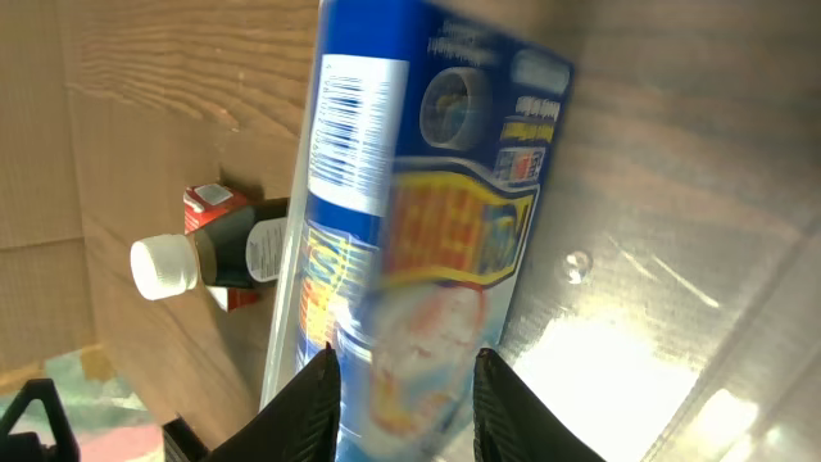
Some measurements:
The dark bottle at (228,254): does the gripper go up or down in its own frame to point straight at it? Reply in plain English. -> In the gripper frame, pointing straight at the dark bottle at (228,254) requires the gripper to move down.
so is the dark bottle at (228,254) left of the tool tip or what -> yes
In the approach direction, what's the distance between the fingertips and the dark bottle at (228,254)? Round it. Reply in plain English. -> The fingertips would draw even with the dark bottle at (228,254) after a forward move of 0.12 metres.
